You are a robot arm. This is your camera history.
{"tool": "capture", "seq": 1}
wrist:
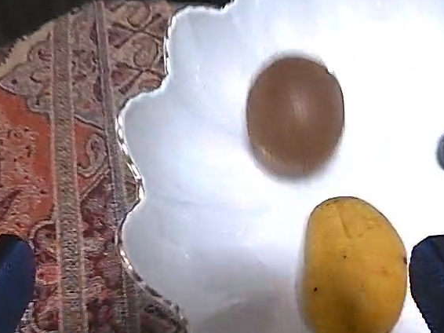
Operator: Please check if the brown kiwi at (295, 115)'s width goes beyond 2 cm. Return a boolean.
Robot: true
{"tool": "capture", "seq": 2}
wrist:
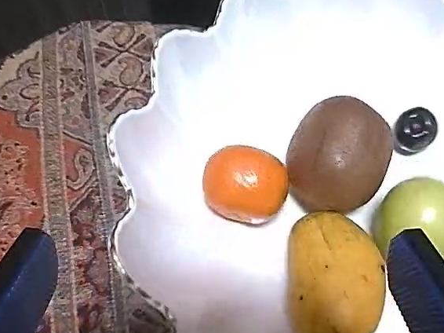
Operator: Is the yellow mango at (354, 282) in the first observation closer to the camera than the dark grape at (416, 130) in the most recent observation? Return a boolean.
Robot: true
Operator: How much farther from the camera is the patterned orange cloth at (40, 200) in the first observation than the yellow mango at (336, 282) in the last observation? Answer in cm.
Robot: 5.8 cm
